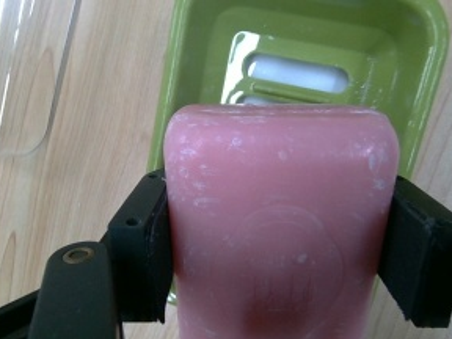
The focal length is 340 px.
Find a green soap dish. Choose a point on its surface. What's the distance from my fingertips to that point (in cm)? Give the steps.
Where the fingertips would meet: pixel (267, 194), depth ~ 11.2 cm
Green soap dish: pixel (313, 47), depth ~ 12.6 cm
Ahead = object depth - fingertip depth = 12.6 - 11.2 = 1.4 cm
Right of the fingertips ~ 1.8 cm
Down from the fingertips ~ -5.4 cm
Total distance = sqrt(ahead**2 + right**2 + down**2) = sqrt(1.4**2 + 1.8**2 + (-5.4)**2) = 5.9 cm
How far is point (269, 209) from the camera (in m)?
0.075
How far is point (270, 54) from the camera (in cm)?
13.0
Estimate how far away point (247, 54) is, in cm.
13.2
